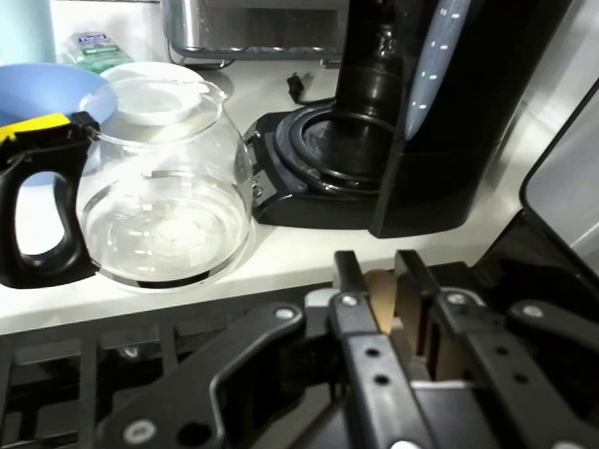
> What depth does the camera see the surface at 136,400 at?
9.0 cm
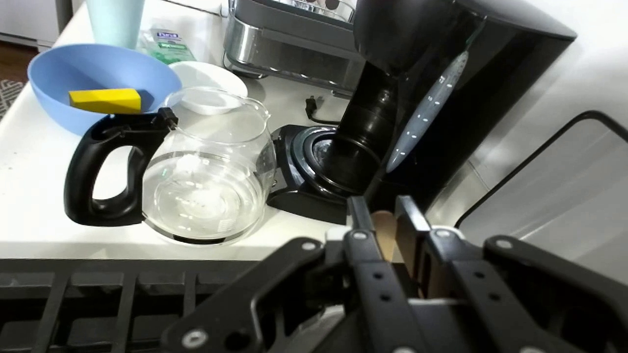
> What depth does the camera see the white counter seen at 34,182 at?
39.0 cm
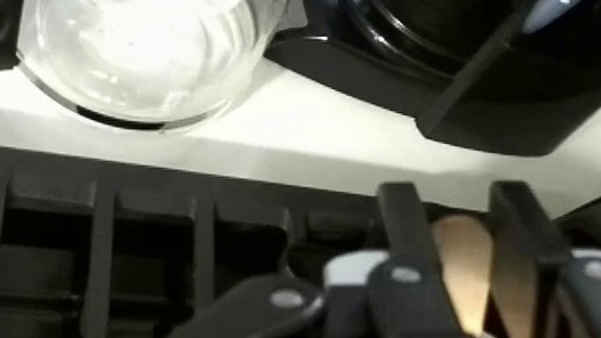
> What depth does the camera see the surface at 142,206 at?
41.8 cm
